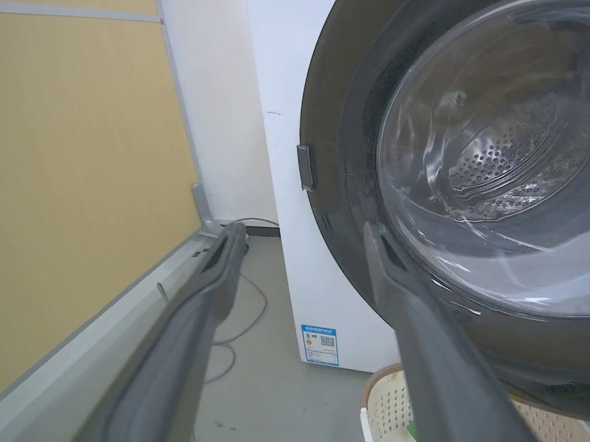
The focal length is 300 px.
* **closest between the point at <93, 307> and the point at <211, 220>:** The point at <93, 307>.
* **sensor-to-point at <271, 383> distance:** 25.6 inches.
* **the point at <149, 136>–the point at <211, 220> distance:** 15.8 inches.
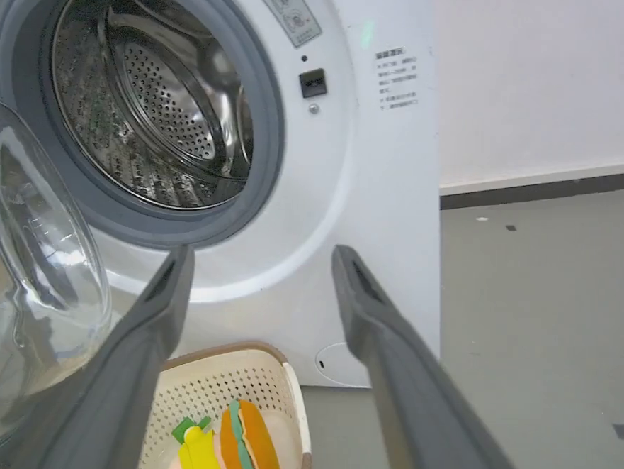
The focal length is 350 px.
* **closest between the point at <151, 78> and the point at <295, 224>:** The point at <295, 224>.
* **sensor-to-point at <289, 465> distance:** 18.5 inches.
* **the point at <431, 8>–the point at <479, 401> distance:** 20.4 inches.
